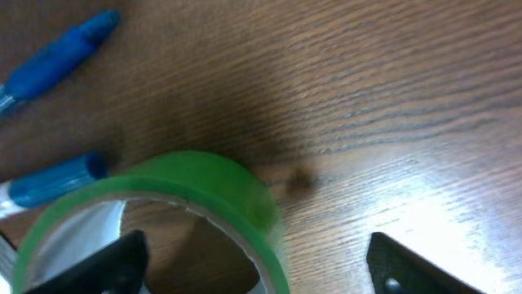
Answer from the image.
(1) Scanning the photo from right to left, which object comes up first: the hollow green tape roll near (194,175) or the blue pen near (38,74)?
Solution: the hollow green tape roll
(2) Two claims: the blue pen near (38,74) is to the left of the hollow green tape roll near (194,175), or the blue pen near (38,74) is to the right of the hollow green tape roll near (194,175), from the camera's view. Which direction appears in the false claim: left or right?
Solution: right
